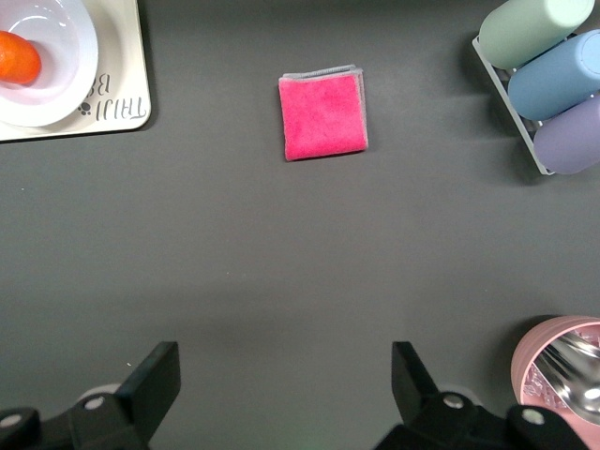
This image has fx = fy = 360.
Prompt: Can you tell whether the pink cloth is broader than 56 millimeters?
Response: Yep.

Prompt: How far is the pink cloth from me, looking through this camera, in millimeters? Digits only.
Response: 521

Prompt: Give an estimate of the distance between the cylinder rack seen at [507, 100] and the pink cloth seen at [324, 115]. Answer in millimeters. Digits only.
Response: 254

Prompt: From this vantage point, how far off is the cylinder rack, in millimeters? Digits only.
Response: 500

